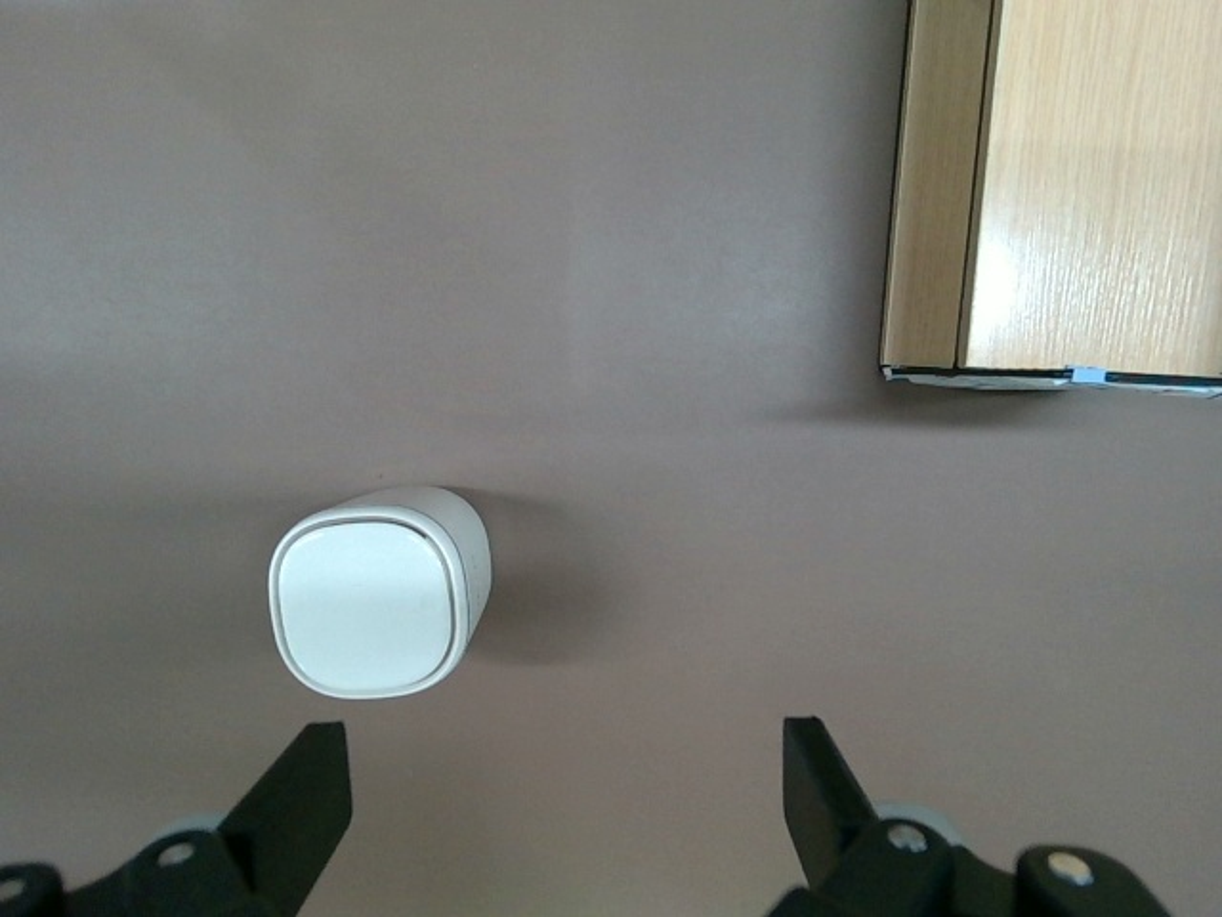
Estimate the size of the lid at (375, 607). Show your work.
Actual span ~ 12.4 cm
Edge pixels: (274, 611), (457, 604)
Span in pixels = sqrt((457 - 274)**2 + (611 - 604)**2) = 183 px
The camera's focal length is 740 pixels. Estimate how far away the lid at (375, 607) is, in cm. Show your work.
Depth = focal length * actual span / span in pixels = 740 * 12.4 / 183 = 50.1 cm
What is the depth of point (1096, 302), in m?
0.433
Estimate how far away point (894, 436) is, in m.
0.600
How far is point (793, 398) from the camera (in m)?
0.598
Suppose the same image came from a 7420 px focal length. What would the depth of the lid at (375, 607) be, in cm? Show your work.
Depth = focal length * actual span / span in pixels = 7420 * 12.4 / 183 = 502.8 cm
